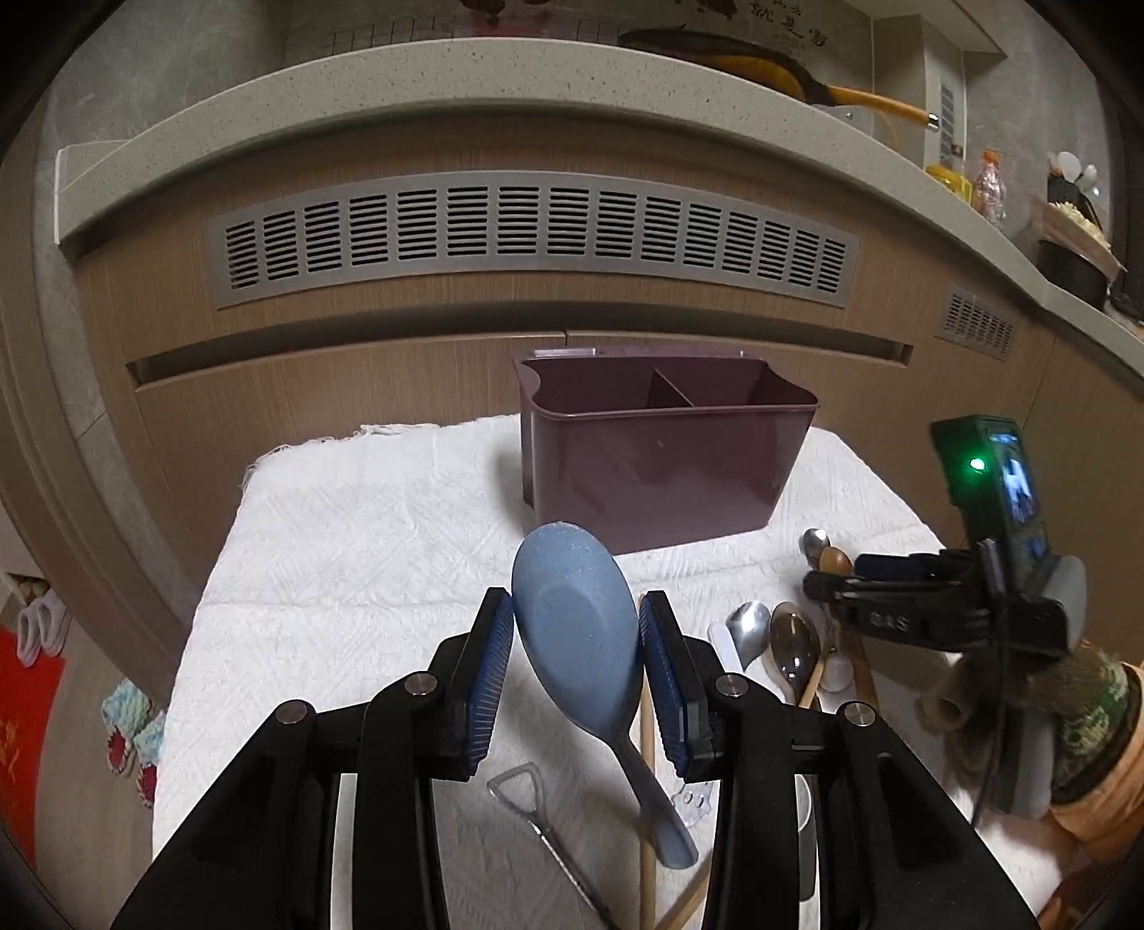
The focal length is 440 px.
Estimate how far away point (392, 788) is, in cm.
4.7
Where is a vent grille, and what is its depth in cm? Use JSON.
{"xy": [529, 229], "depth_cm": 28.1}
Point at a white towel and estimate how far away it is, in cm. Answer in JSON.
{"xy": [343, 559], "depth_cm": 24.6}
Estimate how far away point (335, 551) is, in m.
0.25
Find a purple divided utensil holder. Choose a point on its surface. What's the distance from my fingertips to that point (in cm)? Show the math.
Where the fingertips would meet: at (572, 597), depth ≈ 13.1 cm
Purple divided utensil holder: at (664, 466), depth ≈ 23.6 cm
Ahead = object depth - fingertip depth = 23.6 - 13.1 = 10.5 cm
Right of the fingertips ≈ 5.0 cm
Down from the fingertips ≈ -4.3 cm
Total distance = sqrt(ahead^2 + right^2 + down^2) = sqrt(10.5^2 + 5.0^2 + (-4.3)^2) = 12.4 cm
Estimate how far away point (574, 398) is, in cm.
27.5
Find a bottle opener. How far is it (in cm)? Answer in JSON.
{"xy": [550, 840], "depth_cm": 13.5}
